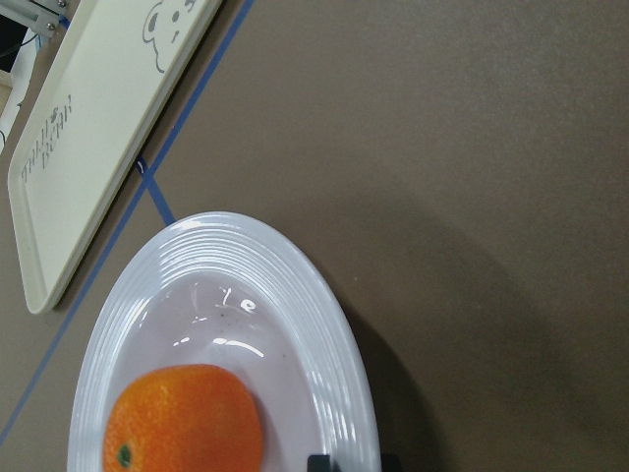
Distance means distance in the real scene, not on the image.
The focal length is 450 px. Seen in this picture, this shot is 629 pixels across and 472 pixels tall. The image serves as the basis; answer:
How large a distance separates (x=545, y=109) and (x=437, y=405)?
11.3 cm

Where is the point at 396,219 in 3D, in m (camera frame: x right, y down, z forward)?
(0.034, -0.006, 0.193)

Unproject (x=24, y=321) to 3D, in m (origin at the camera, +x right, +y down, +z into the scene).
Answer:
(-0.295, 0.088, 0.459)

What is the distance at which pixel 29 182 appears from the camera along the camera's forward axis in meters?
0.528

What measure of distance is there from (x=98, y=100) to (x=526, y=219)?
0.411m

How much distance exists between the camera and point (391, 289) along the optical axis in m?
0.188

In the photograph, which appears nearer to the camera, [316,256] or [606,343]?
[606,343]

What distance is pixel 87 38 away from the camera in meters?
0.490

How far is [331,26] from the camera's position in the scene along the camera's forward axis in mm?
242

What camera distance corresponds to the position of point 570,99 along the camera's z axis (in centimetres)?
15.6

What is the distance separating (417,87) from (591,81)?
0.223 feet

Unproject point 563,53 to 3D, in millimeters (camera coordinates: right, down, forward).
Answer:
(88, -64, 161)

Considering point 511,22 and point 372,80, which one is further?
point 372,80

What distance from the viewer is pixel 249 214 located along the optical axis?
25.7 centimetres

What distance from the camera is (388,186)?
0.199m

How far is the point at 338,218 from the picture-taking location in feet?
0.700

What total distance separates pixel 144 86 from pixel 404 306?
29.8 cm

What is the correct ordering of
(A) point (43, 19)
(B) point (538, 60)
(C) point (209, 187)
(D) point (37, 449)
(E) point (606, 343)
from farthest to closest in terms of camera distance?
1. (A) point (43, 19)
2. (D) point (37, 449)
3. (C) point (209, 187)
4. (B) point (538, 60)
5. (E) point (606, 343)

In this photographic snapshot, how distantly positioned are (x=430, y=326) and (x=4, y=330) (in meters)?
0.504

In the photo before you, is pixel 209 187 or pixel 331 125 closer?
pixel 331 125

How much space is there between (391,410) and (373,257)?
62 millimetres

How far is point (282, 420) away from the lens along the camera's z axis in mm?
185

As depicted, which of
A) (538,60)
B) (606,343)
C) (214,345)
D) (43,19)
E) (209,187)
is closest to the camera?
(606,343)
